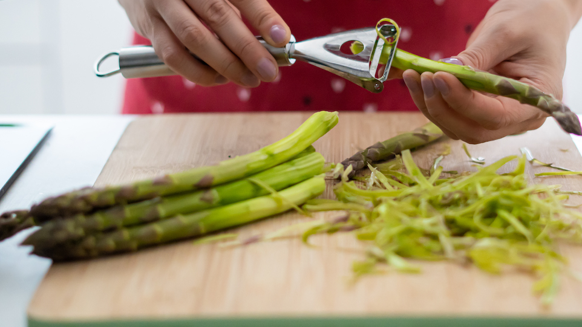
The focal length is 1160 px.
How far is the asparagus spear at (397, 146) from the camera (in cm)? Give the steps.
Endpoints: (344, 167), (439, 128)
Physical span ≈ 6.2 cm
Apparent span = √((439 - 344)² + (167 - 128)²) = 103 px
Distance = focal length × physical span / apparent span = 1160 × 6.2 / 103 = 69.8 cm
